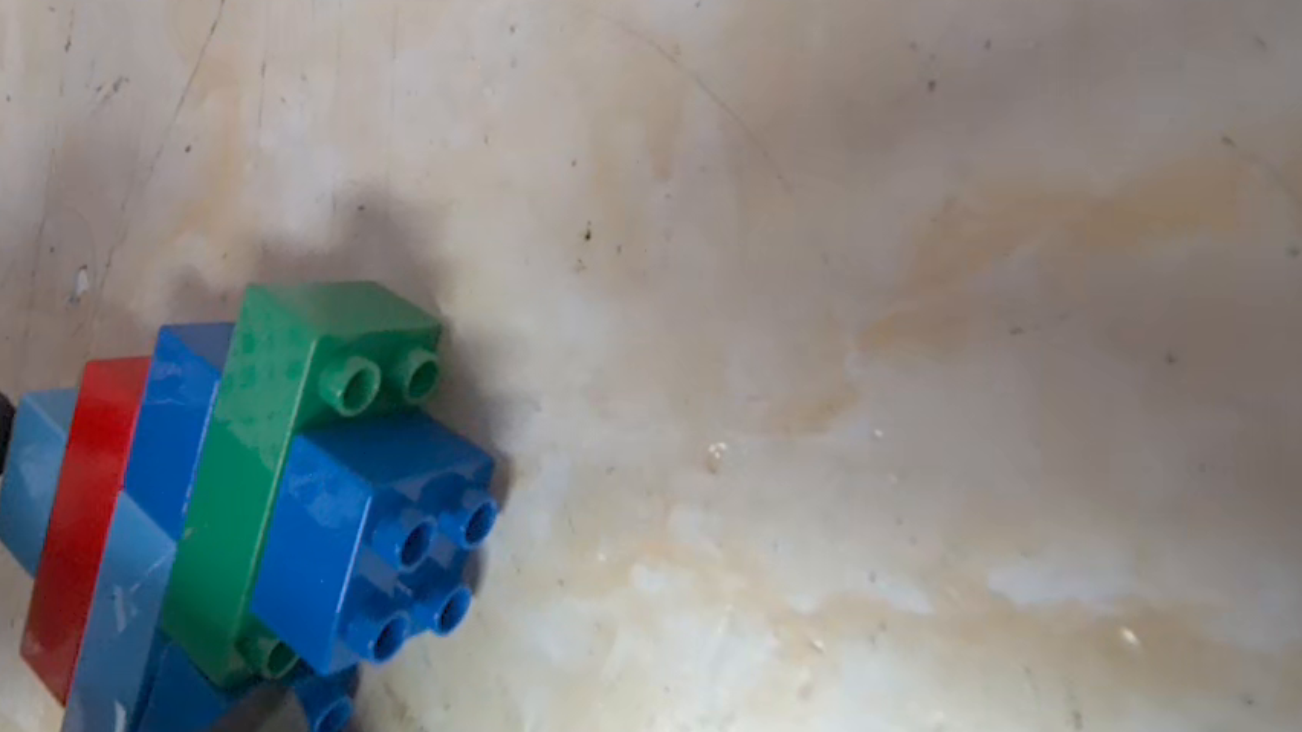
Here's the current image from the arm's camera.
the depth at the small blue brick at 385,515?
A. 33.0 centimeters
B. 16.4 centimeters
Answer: B
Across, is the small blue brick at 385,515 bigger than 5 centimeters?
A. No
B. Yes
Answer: A
